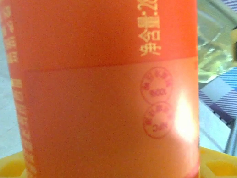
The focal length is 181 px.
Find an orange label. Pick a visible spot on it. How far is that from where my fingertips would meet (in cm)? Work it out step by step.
Where the fingertips would meet: at (119, 151), depth ≈ 9.3 cm
Orange label: at (97, 88), depth ≈ 4.7 cm
Ahead = object depth - fingertip depth = 4.7 - 9.3 = -4.6 cm
Right of the fingertips ≈ -0.6 cm
Down from the fingertips ≈ -3.4 cm
Distance = √(ahead² + right² + down²) = √((-4.6)² + (-0.6)² + (-3.4)²) = 5.8 cm
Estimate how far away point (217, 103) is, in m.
0.690
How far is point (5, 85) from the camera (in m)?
0.375
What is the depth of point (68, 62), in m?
0.046
